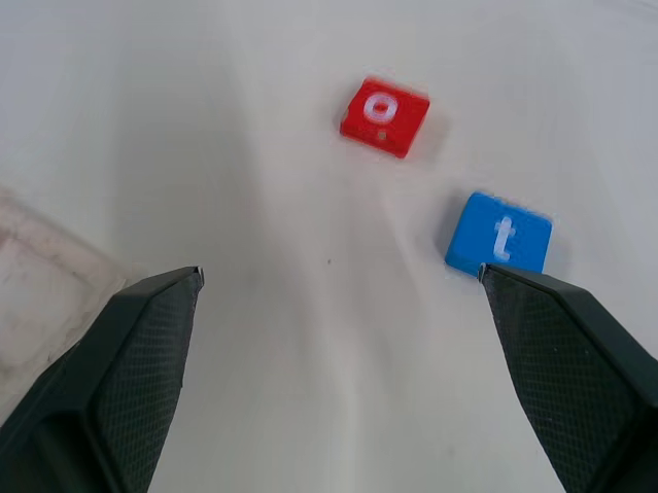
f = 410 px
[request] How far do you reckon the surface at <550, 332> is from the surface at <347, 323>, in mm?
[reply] Estimated: 83 millimetres.
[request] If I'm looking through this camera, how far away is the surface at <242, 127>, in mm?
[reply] Estimated at 189 millimetres.
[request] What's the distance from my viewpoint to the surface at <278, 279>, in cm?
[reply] Around 15.7 centimetres.
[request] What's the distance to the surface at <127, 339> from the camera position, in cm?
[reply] It's 6.5 centimetres away.
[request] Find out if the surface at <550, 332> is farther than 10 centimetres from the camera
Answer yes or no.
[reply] no
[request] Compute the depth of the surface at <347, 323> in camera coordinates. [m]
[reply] The surface at <347, 323> sits about 0.150 metres away.
